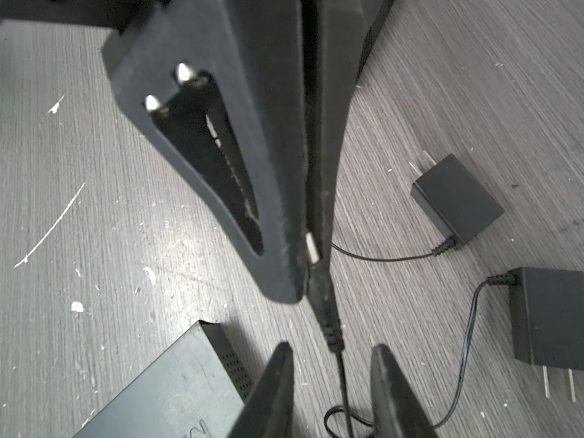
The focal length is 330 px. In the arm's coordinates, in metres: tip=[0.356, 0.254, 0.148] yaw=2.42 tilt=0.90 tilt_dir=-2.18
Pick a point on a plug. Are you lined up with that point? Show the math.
Plug: at (550, 318)
Spot straight below the gripper: (357, 343)
Gap right in the picture ≈ 0.110 m
Gap up in the picture ≈ 0.011 m
Picture right, in the arm's axes = (cos(yaw), sin(yaw)) = (cos(2.42), sin(2.42)) = (-0.751, 0.661)
Picture up, in the arm's axes = (-sin(yaw), cos(yaw)) = (-0.661, -0.751)
Move = gap right * picture right + gap up * picture up = 0.110 * (-0.751, 0.661) + 0.011 * (-0.661, -0.751) = (-0.090, 0.064) m
Goal = tip + move = (0.356, 0.254) + (-0.090, 0.064) = (0.266, 0.318) m
Length of the move = sqrt((-0.090)^2 + 0.064^2) = 0.110 m
Lined up (within 0.02 m)? 0.110 >= 0.02, so no
